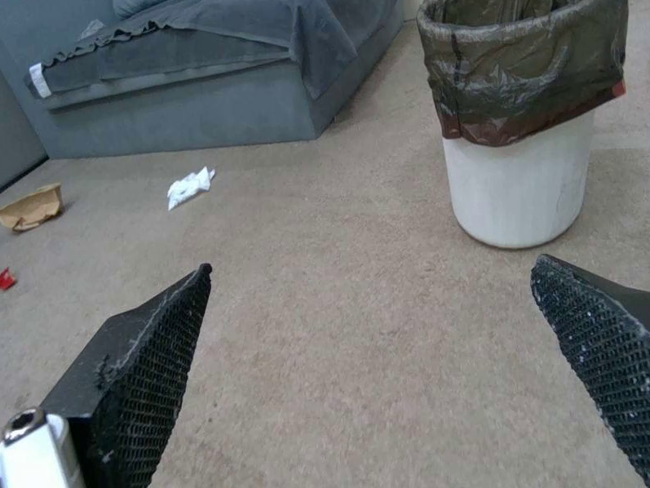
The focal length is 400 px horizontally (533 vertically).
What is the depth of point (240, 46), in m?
1.005
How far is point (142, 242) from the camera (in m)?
0.952
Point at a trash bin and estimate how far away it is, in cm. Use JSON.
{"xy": [520, 95], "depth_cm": 46.2}
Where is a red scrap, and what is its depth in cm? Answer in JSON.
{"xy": [4, 277], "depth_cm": 101.4}
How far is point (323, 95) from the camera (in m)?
1.076
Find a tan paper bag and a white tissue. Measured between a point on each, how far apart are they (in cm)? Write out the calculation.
Tan paper bag: at (28, 206), depth ≈ 123.2 cm
White tissue: at (190, 186), depth ≈ 107.7 cm
Gap across the image ≈ 56.4 cm
Depth gap = 123.2 − 107.7 = 15.5 cm
Distance = √(gap across the image² + depth gap²) = √(56.4² + 15.5²) = 58.5 cm
